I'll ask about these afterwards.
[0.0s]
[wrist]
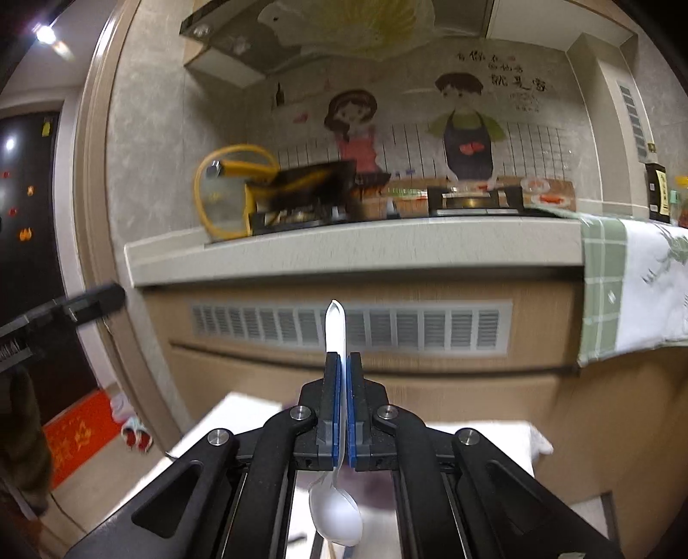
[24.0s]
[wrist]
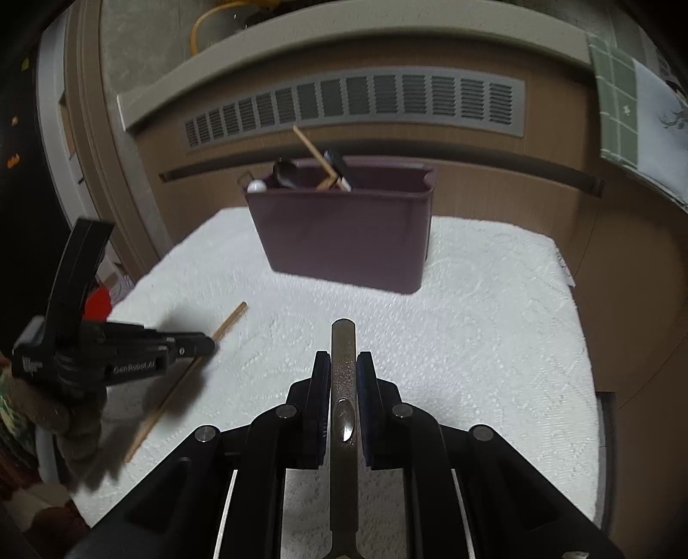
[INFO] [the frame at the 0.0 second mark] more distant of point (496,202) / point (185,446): point (496,202)
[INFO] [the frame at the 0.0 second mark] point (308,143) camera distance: 85.7 cm
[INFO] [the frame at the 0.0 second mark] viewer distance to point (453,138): 70.0 cm
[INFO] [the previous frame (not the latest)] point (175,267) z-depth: 43.5 cm
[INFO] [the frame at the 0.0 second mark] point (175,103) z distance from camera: 55.4 cm
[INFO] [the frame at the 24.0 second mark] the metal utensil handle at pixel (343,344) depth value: 12.1 cm
